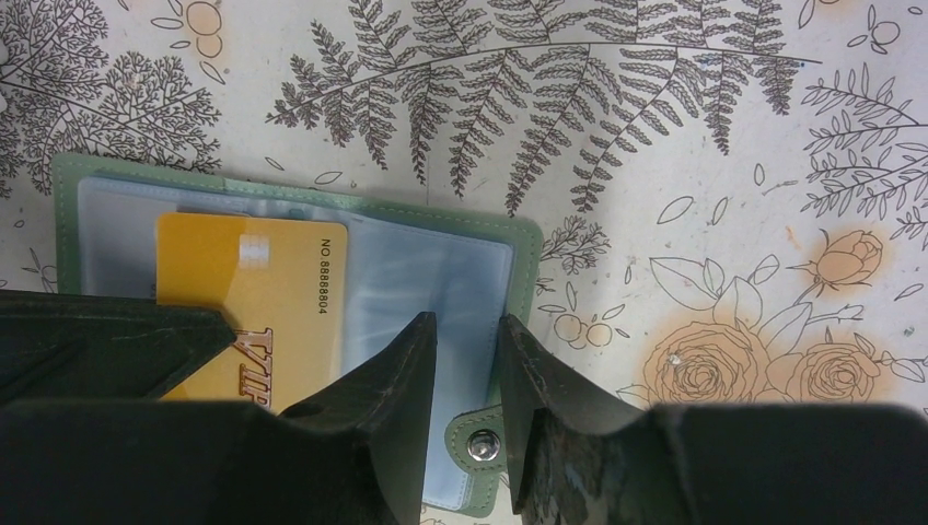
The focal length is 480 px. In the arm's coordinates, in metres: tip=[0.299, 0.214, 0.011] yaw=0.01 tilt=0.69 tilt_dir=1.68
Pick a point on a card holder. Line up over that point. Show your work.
Card holder: at (445, 263)
Spot straight below the gripper: (468, 319)
Gap right in the picture ≈ -0.008 m
Gap up in the picture ≈ 0.018 m
Picture right, in the arm's axes = (cos(yaw), sin(yaw)) = (cos(0.01), sin(0.01)) = (1.000, 0.010)
Picture up, in the arm's axes = (-sin(yaw), cos(yaw)) = (-0.010, 1.000)
Move = gap right × picture right + gap up × picture up = -0.008 × (1.000, 0.010) + 0.018 × (-0.010, 1.000) = (-0.008, 0.018) m
New position = tip + move = (0.299, 0.214) + (-0.008, 0.018) = (0.291, 0.232) m
Distance to move = √((-0.008)² + 0.018²) = 0.01970 m
Lined up to begin with (within 0.02 m)? 0.01970 < 0.02, so yes
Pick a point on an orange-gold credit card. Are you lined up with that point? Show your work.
Orange-gold credit card: at (250, 267)
Spot straight below the gripper: (468, 319)
Gap right in the picture ≈ -0.067 m
Gap up in the picture ≈ 0.019 m
Picture right, in the arm's axes = (cos(yaw), sin(yaw)) = (cos(0.01), sin(0.01)) = (1.000, 0.010)
Picture up, in the arm's axes = (-sin(yaw), cos(yaw)) = (-0.010, 1.000)
Move = gap right × picture right + gap up × picture up = -0.067 × (1.000, 0.010) + 0.019 × (-0.010, 1.000) = (-0.067, 0.018) m
New position = tip + move = (0.299, 0.214) + (-0.067, 0.018) = (0.232, 0.232) m
Distance to move = √((-0.067)² + 0.018²) = 0.069 m
Lined up (within 0.02 m)? 0.069 ≥ 0.02, so no
